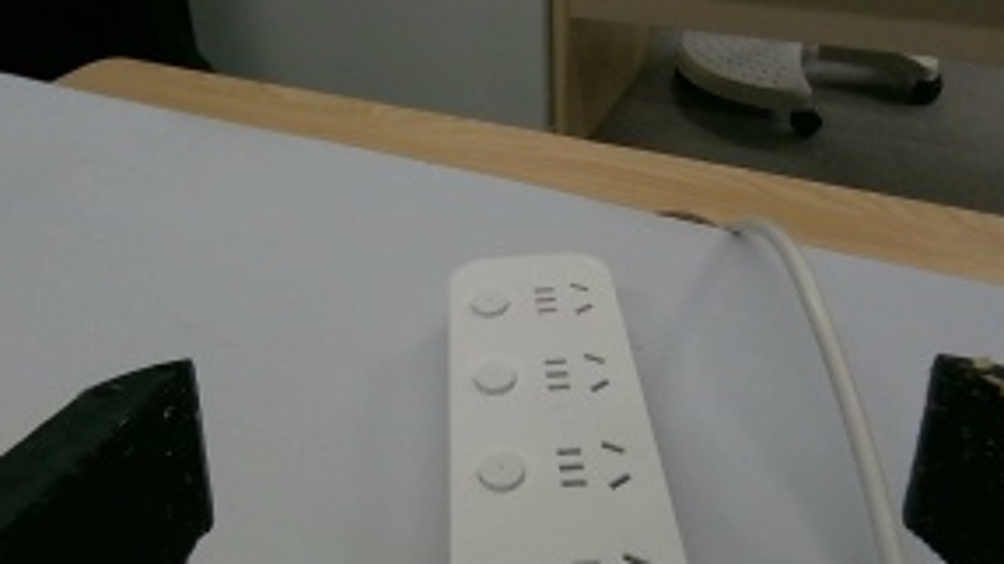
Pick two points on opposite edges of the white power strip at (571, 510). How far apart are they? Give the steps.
Real size ~ 6.3 cm
Endpoints: (454, 512), (671, 509)
Size in pixels = sqrt((671 - 454)**2 + (512 - 509)**2) = 217 px
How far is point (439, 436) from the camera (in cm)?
29.1
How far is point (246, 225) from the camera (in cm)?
41.8
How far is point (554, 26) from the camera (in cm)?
148.6
